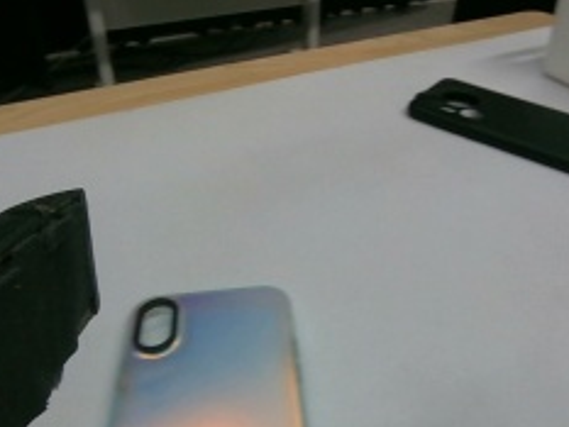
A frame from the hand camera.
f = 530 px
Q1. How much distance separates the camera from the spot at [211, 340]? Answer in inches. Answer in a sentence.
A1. Relative to the camera, the spot at [211, 340] sits at a depth of 9.4in.

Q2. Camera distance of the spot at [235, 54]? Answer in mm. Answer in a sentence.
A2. The range from the camera to the spot at [235, 54] is 2072mm.

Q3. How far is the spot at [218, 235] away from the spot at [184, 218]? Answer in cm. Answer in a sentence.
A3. In the real scene, the spot at [218, 235] and the spot at [184, 218] are separated by 2.6cm, point to point.

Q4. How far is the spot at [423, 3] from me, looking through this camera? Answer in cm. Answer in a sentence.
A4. Relative to the camera, the spot at [423, 3] sits at a depth of 264.2cm.

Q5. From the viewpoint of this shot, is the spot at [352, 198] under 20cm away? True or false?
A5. False.

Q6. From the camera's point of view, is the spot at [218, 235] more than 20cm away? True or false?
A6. True.

